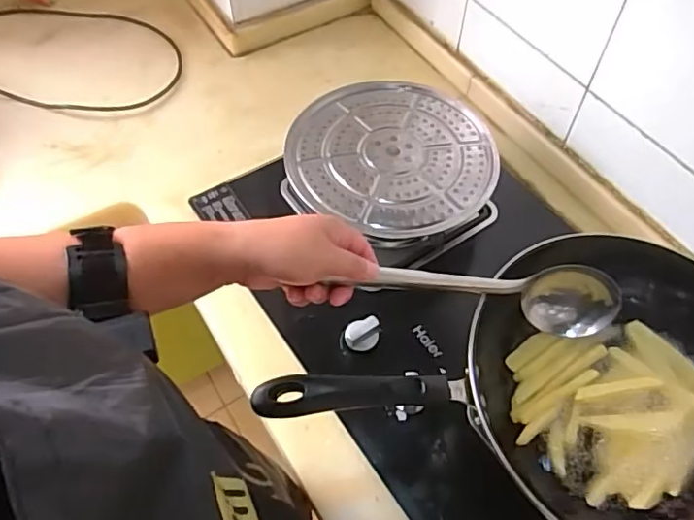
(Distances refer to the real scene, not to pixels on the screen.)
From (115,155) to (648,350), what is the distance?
2.503 feet

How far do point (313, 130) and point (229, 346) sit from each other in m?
0.30

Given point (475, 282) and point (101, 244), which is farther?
point (475, 282)

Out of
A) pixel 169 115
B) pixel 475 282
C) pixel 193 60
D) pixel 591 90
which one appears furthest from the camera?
pixel 193 60

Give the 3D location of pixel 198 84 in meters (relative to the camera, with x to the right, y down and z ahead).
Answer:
(-0.244, -0.289, 0.956)

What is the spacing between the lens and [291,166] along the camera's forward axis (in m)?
0.73

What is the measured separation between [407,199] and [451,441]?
0.29 metres

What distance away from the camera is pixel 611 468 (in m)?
0.54

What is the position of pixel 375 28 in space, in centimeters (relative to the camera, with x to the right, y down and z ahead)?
(5.3, -42.9, 105.6)

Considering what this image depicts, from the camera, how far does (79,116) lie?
912 mm

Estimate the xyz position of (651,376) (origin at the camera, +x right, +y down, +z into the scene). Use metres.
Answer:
(0.320, 0.123, 0.582)

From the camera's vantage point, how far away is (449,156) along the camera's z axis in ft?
2.44

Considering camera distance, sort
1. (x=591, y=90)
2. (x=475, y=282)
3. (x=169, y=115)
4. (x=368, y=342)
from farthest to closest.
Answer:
1. (x=169, y=115)
2. (x=591, y=90)
3. (x=368, y=342)
4. (x=475, y=282)

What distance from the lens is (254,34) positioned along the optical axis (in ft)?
3.27

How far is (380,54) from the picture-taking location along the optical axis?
102.1cm

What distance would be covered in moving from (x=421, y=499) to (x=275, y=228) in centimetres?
34.4

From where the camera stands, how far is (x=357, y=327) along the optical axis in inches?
26.17

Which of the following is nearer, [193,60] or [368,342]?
[368,342]

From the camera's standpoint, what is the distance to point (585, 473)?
0.54 m

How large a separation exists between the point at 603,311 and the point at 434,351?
0.21 meters

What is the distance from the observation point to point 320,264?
1.405 feet

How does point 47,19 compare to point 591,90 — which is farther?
point 47,19

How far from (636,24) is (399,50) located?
44.1cm
